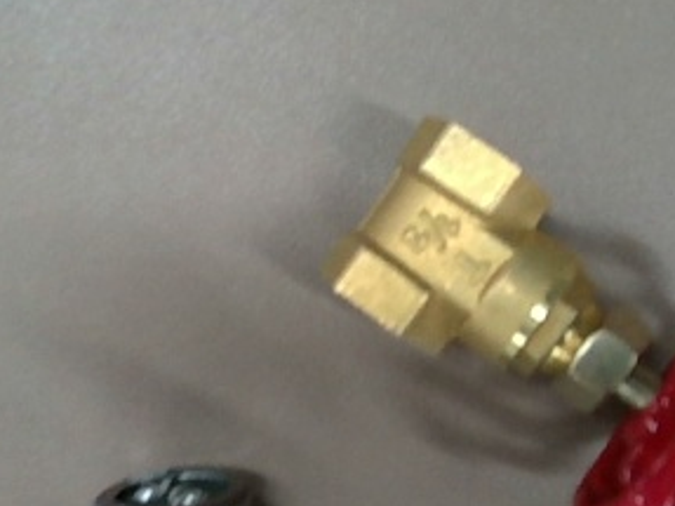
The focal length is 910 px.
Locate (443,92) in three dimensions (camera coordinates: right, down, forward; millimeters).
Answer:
(19, -29, 174)

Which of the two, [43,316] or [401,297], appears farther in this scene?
[43,316]

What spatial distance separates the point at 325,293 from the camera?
176mm

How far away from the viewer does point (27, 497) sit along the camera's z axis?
0.178 metres

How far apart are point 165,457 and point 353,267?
57 millimetres

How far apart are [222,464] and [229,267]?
1.56 inches

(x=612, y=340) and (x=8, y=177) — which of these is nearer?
(x=612, y=340)

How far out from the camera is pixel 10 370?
17.6 cm

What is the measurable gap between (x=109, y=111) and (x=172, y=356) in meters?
0.048

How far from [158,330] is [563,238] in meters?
0.079

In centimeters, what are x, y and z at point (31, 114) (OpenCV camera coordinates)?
(-5.8, -2.6, 17.3)

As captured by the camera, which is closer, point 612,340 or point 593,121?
point 612,340

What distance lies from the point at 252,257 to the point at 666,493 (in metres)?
0.084

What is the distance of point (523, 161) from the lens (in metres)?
0.176

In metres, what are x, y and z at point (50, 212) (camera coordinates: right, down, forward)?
(-0.055, -0.007, 0.174)

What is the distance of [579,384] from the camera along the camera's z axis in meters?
0.152

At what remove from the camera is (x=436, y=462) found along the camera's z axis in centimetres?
17.9

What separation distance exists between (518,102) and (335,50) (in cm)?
3.5

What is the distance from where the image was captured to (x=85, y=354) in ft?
0.578

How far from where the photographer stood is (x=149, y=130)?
0.174 m

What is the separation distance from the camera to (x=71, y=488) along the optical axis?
0.178m
